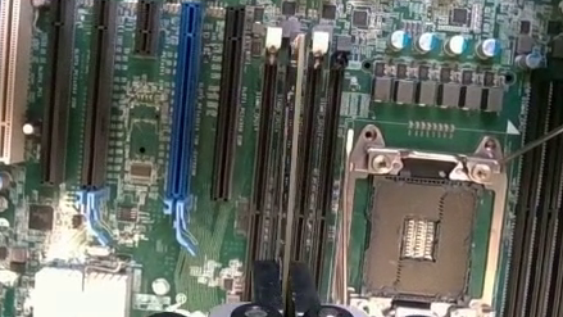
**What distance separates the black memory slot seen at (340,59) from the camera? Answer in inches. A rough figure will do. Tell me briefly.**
The black memory slot seen at (340,59) appears at a camera distance of 9 in.

